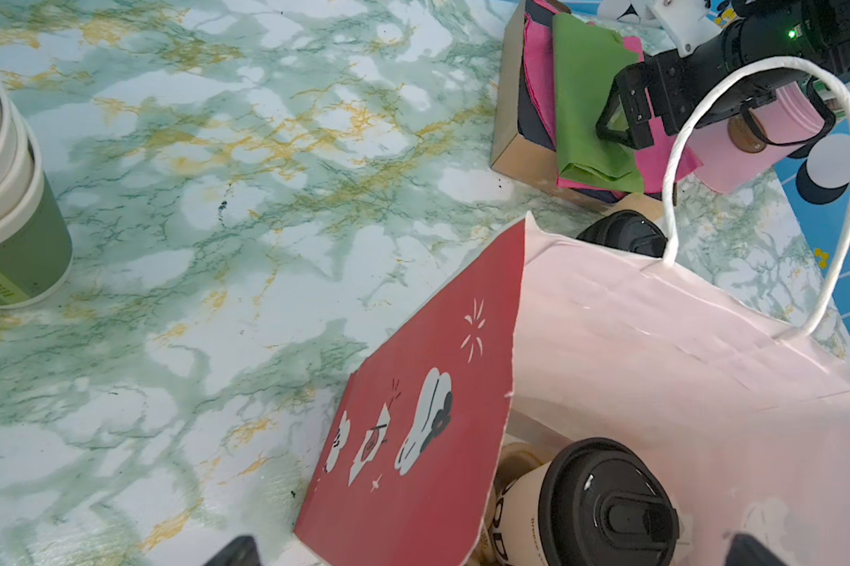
**Question:** To spot the bag at pixel (698, 393) near the beginning of an edge-to-edge sweep of the photo, should the sweep begin at the left or right edge?
**Answer:** right

**Question:** If the next step is backing off from the coffee at pixel (582, 524), which way, right or left in the camera image, should the gripper head?
**Answer:** left

